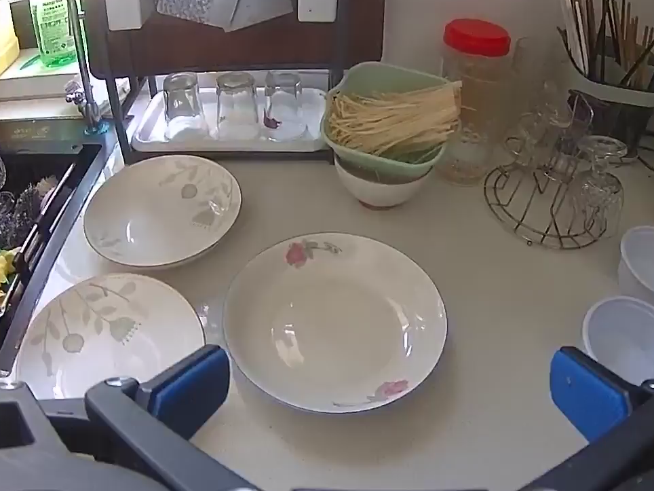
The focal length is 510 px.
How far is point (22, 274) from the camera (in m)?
0.511
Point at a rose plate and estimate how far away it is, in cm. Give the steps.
Location: (334, 321)
Edge pixels: (225, 297), (443, 350)
Size in pixels = √((443 - 225)² + (350 - 297)²) = 224 px
Real size ≈ 20.6 cm
Distance from the camera = focal length × real size / size in pixels = 510 × 20.6 / 224 = 46.9 cm
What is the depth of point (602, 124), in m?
0.714
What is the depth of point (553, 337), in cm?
50.9
